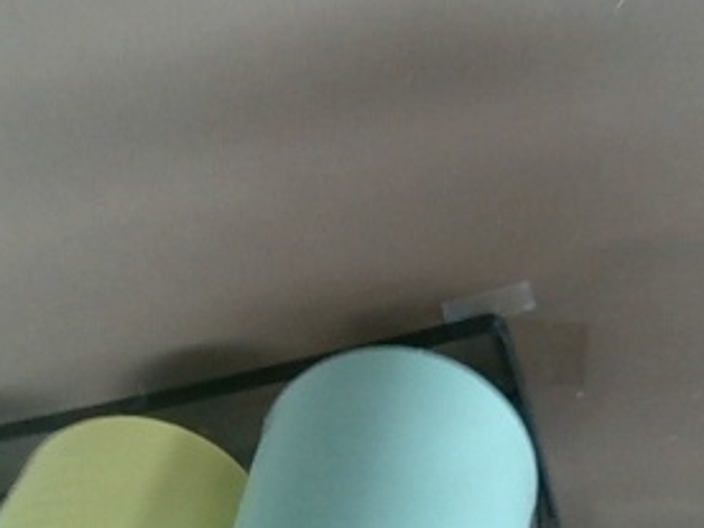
Give me the depth of the surface at <628, 330>.
Answer:
32.5 cm.
What is the depth value of the surface at <508, 98>?
Answer:
30.6 cm.
I want to know how far the surface at <80, 100> is from the camera.
Answer:
32.7 cm.
the depth at the surface at <82, 218>?
Answer:
34.0 cm.
How far from the camera would you say the surface at <123, 223> is?
Answer:
33.8 cm.
Range to the surface at <470, 320>?
Answer:
33.0 cm.
Distance of the surface at <511, 116> from the lens?
Answer:
30.7 cm.
Can you estimate how far the surface at <80, 100> is from the surface at <628, 330>?
Answer:
19.4 cm.
